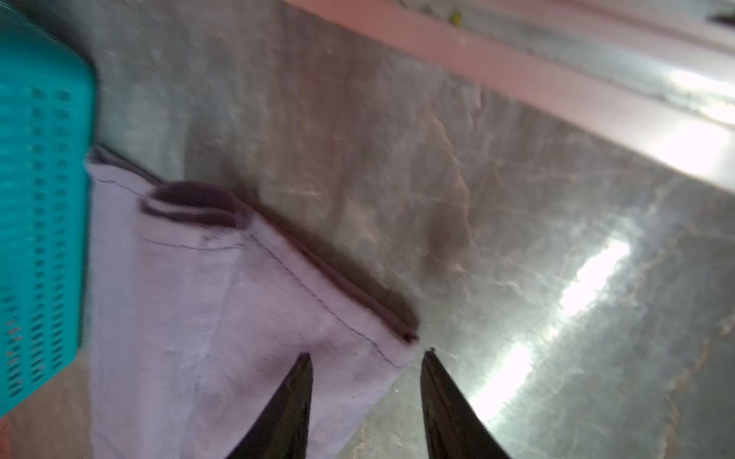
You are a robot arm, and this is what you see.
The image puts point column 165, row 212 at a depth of 11 centimeters.
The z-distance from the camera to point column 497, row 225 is 10 centimeters.
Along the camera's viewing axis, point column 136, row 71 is 16 centimeters out.
